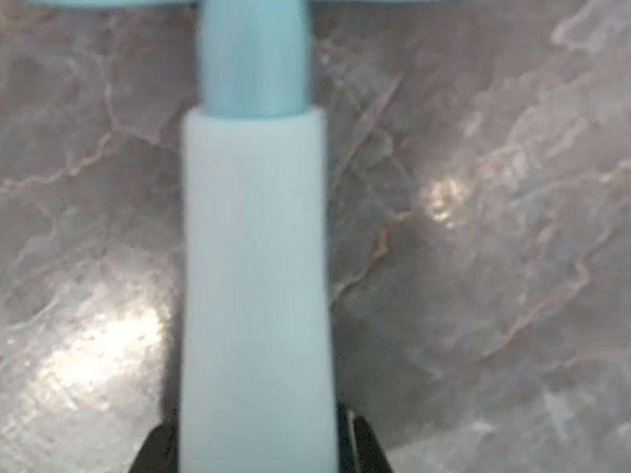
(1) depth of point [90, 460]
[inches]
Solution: I'd say 4 in.
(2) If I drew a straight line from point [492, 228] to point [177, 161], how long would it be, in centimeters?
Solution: I get 5 cm.
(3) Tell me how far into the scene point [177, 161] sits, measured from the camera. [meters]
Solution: 0.08 m, roughly.
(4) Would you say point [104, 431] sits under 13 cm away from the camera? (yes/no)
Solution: yes
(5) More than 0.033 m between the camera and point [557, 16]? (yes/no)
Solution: yes
